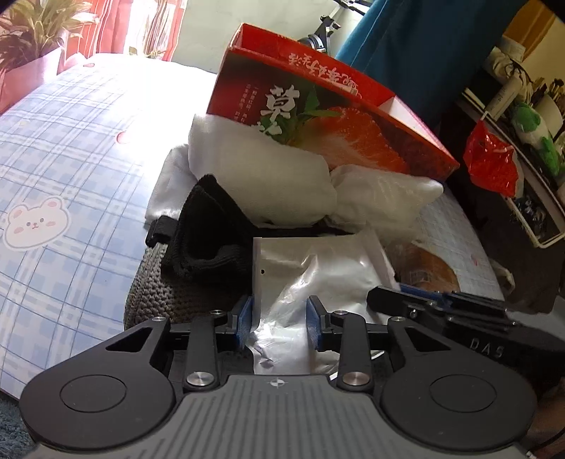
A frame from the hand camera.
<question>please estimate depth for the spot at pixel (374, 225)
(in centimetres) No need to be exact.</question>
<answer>About 24 centimetres.</answer>
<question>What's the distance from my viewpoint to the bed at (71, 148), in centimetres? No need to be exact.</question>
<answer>The camera is 20 centimetres from the bed at (71, 148).</answer>
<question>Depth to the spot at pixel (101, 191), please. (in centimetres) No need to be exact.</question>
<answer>19 centimetres.</answer>
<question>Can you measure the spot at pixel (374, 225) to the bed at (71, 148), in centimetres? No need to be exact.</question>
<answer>Close to 32 centimetres.</answer>
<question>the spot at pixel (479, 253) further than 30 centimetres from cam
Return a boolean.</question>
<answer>true</answer>
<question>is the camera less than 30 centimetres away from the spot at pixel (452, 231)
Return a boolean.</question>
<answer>false</answer>
